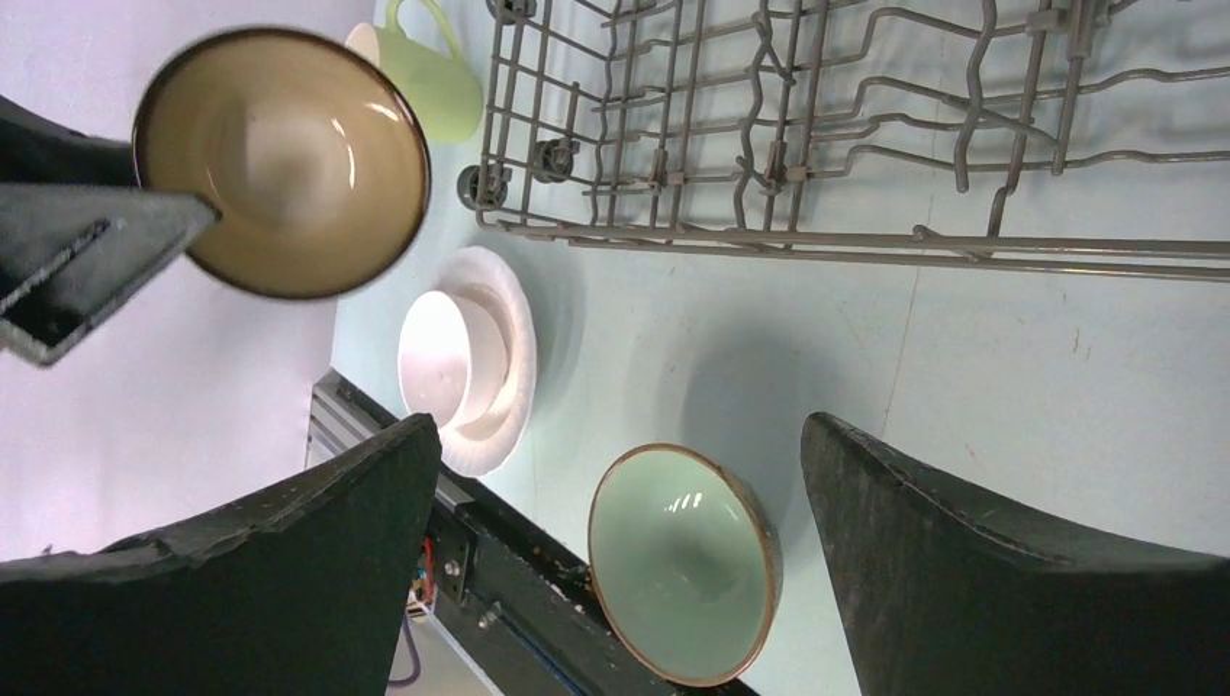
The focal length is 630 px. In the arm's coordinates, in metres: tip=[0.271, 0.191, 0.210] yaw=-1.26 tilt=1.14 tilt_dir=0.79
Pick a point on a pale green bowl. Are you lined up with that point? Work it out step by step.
Pale green bowl: at (685, 554)
Going straight down, the gripper lands at: (929, 401)
Gap right in the picture ≈ -0.133 m
Gap up in the picture ≈ -0.090 m
Picture right, in the arm's axes = (cos(yaw), sin(yaw)) = (cos(-1.26), sin(-1.26)) = (0.306, -0.952)
Picture up, in the arm's axes = (-sin(yaw), cos(yaw)) = (0.952, 0.306)
Move = gap right × picture right + gap up × picture up = -0.133 × (0.306, -0.952) + (-0.090) × (0.952, 0.306) = (-0.126, 0.099) m
Target = tip + move = (0.271, 0.191) + (-0.126, 0.099) = (0.145, 0.290) m
Distance to move = √((-0.126)² + 0.099²) = 0.160 m
Lined up (within 0.02 m)? 0.160 ≥ 0.02, so no
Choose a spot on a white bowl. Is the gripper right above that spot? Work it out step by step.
White bowl: at (450, 347)
Going straight down, the gripper lands at: (929, 401)
Gap right in the picture ≈ -0.364 m
Gap up in the picture ≈ 0.043 m
Picture right, in the arm's axes = (cos(yaw), sin(yaw)) = (cos(-1.26), sin(-1.26)) = (0.306, -0.952)
Picture up, in the arm's axes = (-sin(yaw), cos(yaw)) = (0.952, 0.306)
Move = gap right × picture right + gap up × picture up = -0.364 × (0.306, -0.952) + 0.043 × (0.952, 0.306) = (-0.070, 0.360) m
Target = tip + move = (0.271, 0.191) + (-0.070, 0.360) = (0.201, 0.551) m
Distance to move = √((-0.070)² + 0.360²) = 0.367 m
Lined up (within 0.02 m)? 0.367 ≥ 0.02, so no
